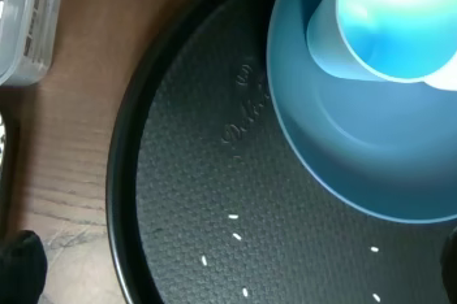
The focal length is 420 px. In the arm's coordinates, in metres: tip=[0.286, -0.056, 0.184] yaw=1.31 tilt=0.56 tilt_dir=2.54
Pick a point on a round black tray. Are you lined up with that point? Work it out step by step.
Round black tray: at (206, 166)
Spot straight below the gripper: (186, 171)
Gap right in the image ~ 0.013 m
Gap up in the image ~ 0.003 m
Image right, in the arm's axes = (cos(yaw), sin(yaw)) = (cos(1.31), sin(1.31)) = (0.258, 0.966)
Image up, in the arm's axes = (-sin(yaw), cos(yaw)) = (-0.966, 0.258)
Move = gap right * image right + gap up * image up = 0.013 * (0.258, 0.966) + 0.003 * (-0.966, 0.258) = (0.000, 0.013) m
New position = tip + move = (0.286, -0.056) + (0.000, 0.013) = (0.286, -0.043) m
Length of the move = sqrt(0.000**2 + 0.013**2) = 0.013 m
Lined up (within 0.02 m)? 0.013 < 0.02, so yes
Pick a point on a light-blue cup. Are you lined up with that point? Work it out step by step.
Light-blue cup: at (391, 17)
Spot straight below the gripper: (186, 171)
Gap right in the image ~ 0.124 m
Gap up in the image ~ 0.099 m
Image right, in the arm's axes = (cos(yaw), sin(yaw)) = (cos(1.31), sin(1.31)) = (0.258, 0.966)
Image up, in the arm's axes = (-sin(yaw), cos(yaw)) = (-0.966, 0.258)
Move = gap right * image right + gap up * image up = 0.124 * (0.258, 0.966) + 0.099 * (-0.966, 0.258) = (-0.064, 0.145) m
New position = tip + move = (0.286, -0.056) + (-0.064, 0.145) = (0.222, 0.089) m
Length of the move = sqrt((-0.064)**2 + 0.145**2) = 0.158 m
Lined up (within 0.02 m)? 0.158 >= 0.02, so no
